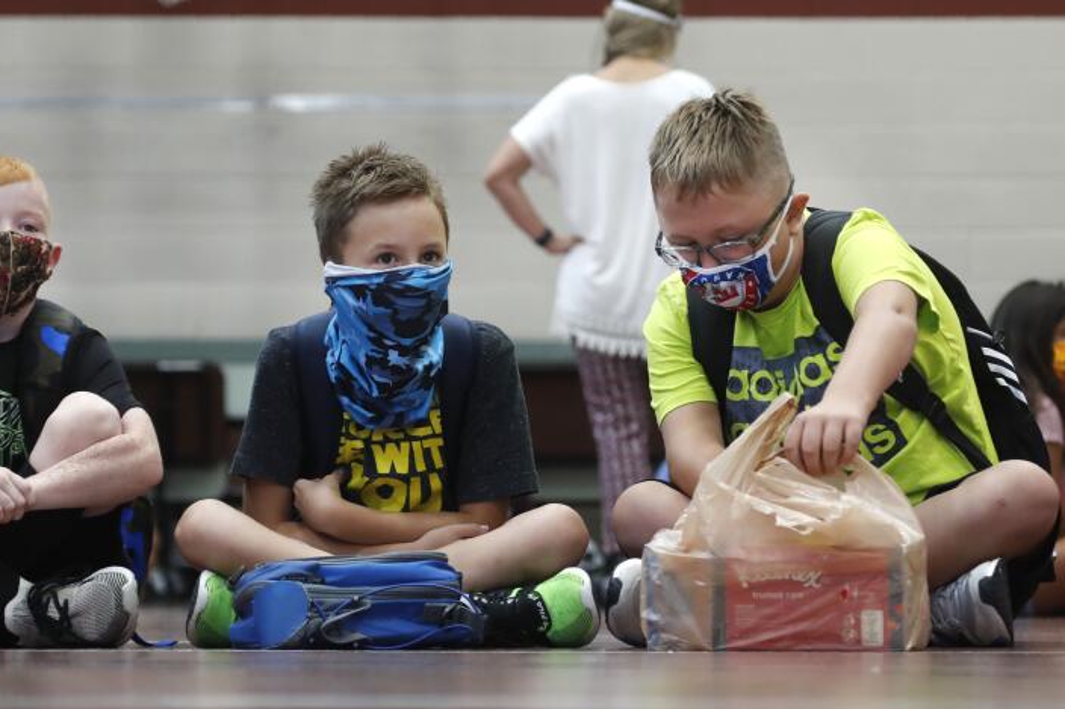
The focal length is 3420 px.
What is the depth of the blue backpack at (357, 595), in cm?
484.3
